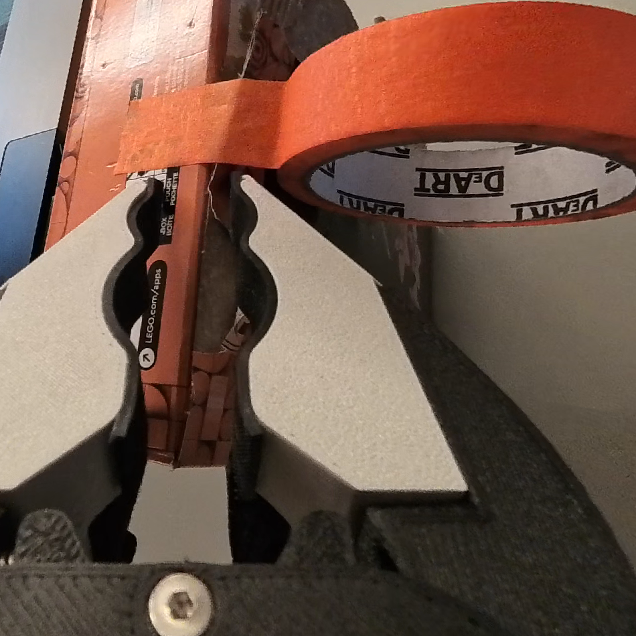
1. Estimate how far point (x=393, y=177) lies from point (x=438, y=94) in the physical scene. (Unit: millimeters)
about 80 mm
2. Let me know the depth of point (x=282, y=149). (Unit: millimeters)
about 140 mm
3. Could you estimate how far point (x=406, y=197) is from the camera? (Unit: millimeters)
about 197 mm
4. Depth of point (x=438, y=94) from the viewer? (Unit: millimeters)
about 113 mm
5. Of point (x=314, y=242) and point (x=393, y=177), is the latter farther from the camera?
yes
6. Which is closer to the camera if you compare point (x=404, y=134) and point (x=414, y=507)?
point (x=414, y=507)
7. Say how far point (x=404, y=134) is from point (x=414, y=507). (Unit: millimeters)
about 78 mm
